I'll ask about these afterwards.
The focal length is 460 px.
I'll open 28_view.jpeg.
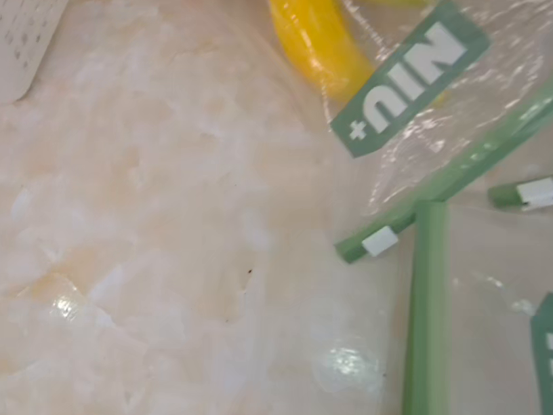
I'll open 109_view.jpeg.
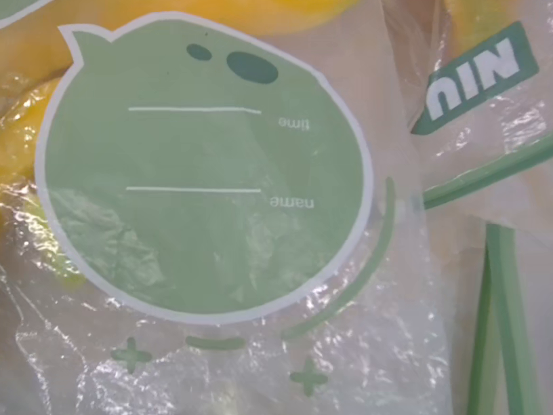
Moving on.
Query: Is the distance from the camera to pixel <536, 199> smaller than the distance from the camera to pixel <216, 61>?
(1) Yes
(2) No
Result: (2) No
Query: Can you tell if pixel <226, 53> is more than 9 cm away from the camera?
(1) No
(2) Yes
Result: (2) Yes
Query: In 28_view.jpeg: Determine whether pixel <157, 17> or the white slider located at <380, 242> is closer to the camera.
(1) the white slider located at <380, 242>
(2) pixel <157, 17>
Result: (1) the white slider located at <380, 242>
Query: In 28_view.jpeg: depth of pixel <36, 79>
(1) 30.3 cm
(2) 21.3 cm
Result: (1) 30.3 cm
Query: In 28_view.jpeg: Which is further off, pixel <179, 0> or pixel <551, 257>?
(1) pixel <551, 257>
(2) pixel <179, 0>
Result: (2) pixel <179, 0>
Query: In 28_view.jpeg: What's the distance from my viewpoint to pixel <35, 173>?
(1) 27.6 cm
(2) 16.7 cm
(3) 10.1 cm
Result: (1) 27.6 cm
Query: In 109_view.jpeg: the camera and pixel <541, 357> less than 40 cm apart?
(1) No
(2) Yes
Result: (2) Yes
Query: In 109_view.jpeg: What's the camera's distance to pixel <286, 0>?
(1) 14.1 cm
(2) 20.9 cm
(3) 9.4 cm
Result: (2) 20.9 cm
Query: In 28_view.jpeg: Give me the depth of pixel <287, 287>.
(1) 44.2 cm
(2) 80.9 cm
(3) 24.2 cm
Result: (3) 24.2 cm
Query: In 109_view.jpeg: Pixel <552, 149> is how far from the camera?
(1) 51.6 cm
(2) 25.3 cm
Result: (2) 25.3 cm
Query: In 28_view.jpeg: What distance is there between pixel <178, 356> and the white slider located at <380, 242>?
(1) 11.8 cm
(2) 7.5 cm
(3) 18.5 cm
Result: (1) 11.8 cm
